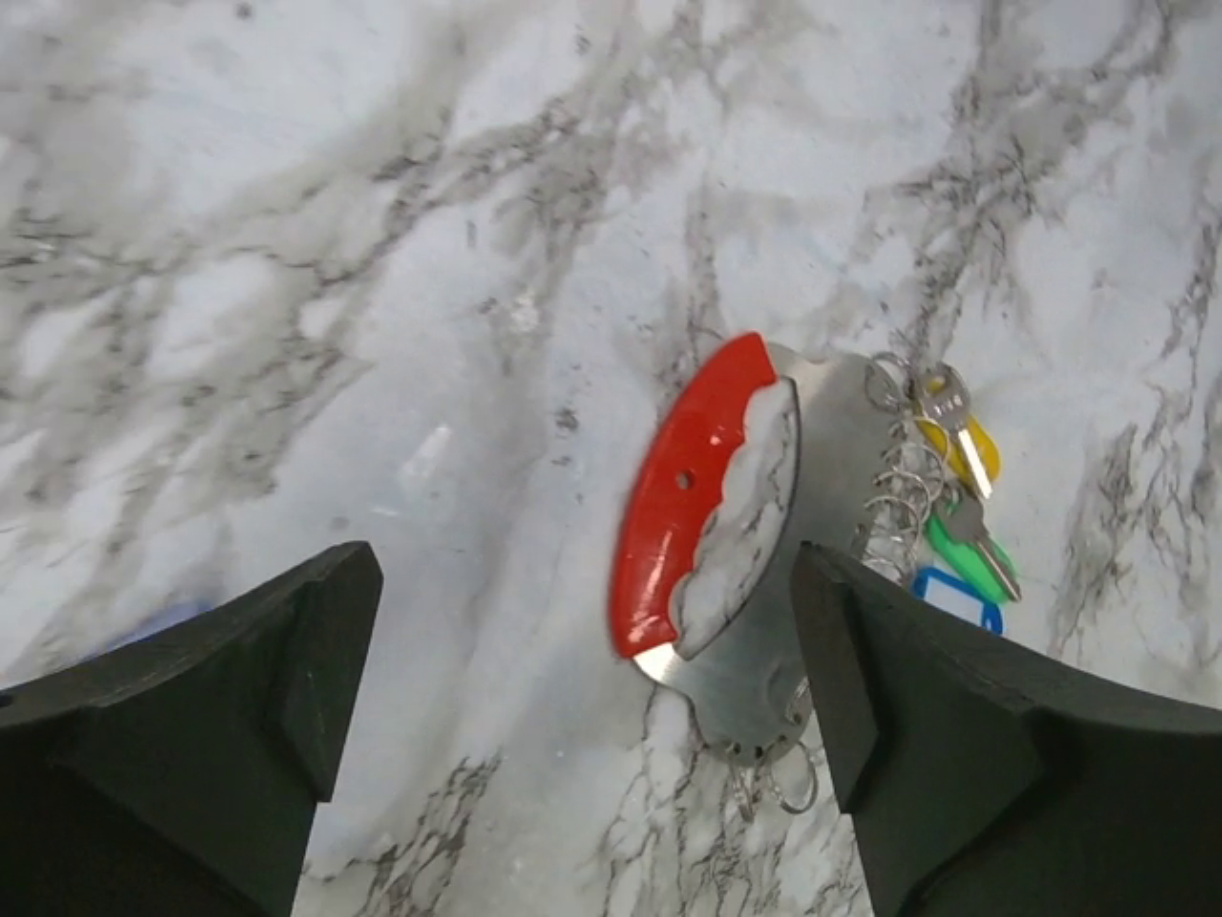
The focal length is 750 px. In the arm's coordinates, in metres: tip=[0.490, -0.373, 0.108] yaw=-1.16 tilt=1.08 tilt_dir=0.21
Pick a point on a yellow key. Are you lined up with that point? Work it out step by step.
Yellow key: pixel (936, 434)
Where the gripper would land if it went straight down: (501, 575)
Error right in the picture: about 0.169 m
Error up in the picture: about 0.055 m
Picture right, in the arm's axes = (cos(yaw), sin(yaw)) = (cos(-1.16), sin(-1.16)) = (0.399, -0.917)
Picture up, in the arm's axes = (-sin(yaw), cos(yaw)) = (0.917, 0.399)
Move = error right * picture right + error up * picture up = 0.169 * (0.399, -0.917) + 0.055 * (0.917, 0.399) = (0.118, -0.133) m
New position = tip + move = (0.490, -0.373) + (0.118, -0.133) = (0.608, -0.506) m
Length of the move = sqrt(0.118^2 + (-0.133)^2) = 0.178 m
Lined up (within 0.02 m)? 0.178 >= 0.02, so no
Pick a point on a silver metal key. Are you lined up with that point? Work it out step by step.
Silver metal key: pixel (961, 516)
Where the gripper would land if it went straight down: (501, 575)
Error right in the picture: about 0.178 m
Error up in the picture: about 0.024 m
Picture right, in the arm's axes = (cos(yaw), sin(yaw)) = (cos(-1.16), sin(-1.16)) = (0.399, -0.917)
Picture up, in the arm's axes = (-sin(yaw), cos(yaw)) = (0.917, 0.399)
Move = error right * picture right + error up * picture up = 0.178 * (0.399, -0.917) + 0.024 * (0.917, 0.399) = (0.093, -0.154) m
New position = tip + move = (0.490, -0.373) + (0.093, -0.154) = (0.583, -0.527) m
Length of the move = sqrt(0.093^2 + (-0.154)^2) = 0.180 m
Lined up (within 0.02 m)? 0.180 >= 0.02, so no
